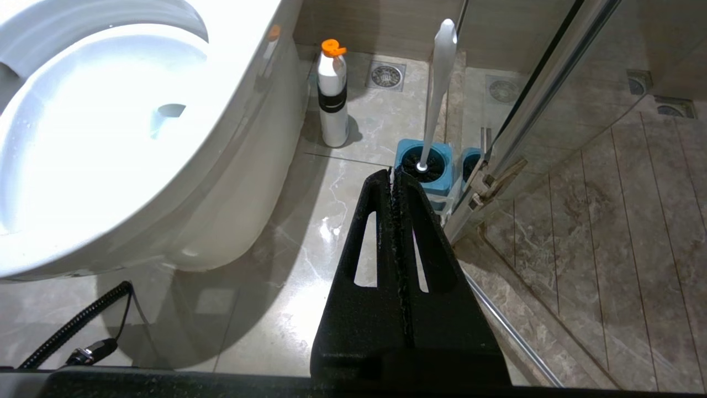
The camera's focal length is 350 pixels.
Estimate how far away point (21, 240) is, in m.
0.333
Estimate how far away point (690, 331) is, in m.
0.638
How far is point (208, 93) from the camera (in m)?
0.405
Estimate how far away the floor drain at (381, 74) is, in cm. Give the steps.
Real span ~ 9.5 cm
Endpoints: (368, 73), (403, 78)
Span in the image = sqrt((403 - 368)**2 + (78 - 73)**2) = 35 px
Distance from the camera = focal length * real span / span in the image = 350 * 9.5 / 35 = 95.0 cm
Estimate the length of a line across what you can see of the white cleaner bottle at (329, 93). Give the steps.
Real span ~ 5.5 cm
Endpoints: (318, 93), (346, 93)
Span in the image = 346 - 318 = 28 px
